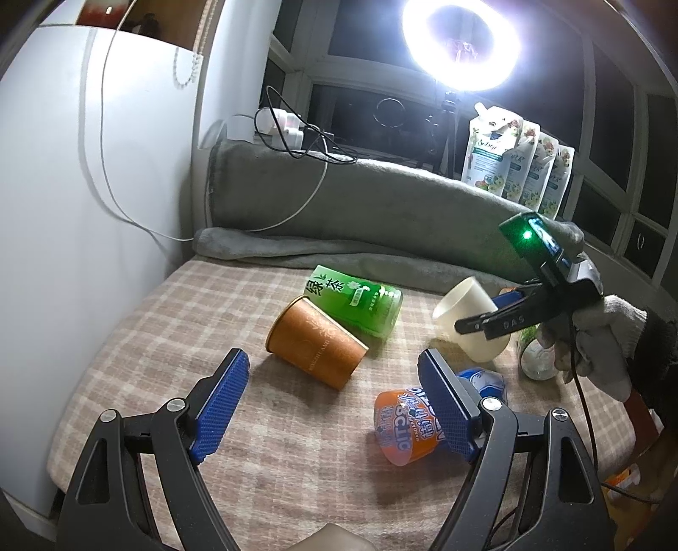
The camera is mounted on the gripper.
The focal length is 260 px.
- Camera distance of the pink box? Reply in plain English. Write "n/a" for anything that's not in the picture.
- n/a
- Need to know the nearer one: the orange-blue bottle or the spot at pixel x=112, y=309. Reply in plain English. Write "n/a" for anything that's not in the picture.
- Looking at the orange-blue bottle and the spot at pixel x=112, y=309, the camera sits closer to the orange-blue bottle.
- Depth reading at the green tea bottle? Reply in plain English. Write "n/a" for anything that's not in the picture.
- In this image, the depth of the green tea bottle is roughly 12 inches.
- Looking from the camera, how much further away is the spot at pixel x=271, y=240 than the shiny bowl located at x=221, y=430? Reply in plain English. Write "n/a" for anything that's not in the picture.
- n/a
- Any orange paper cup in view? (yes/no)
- Yes.
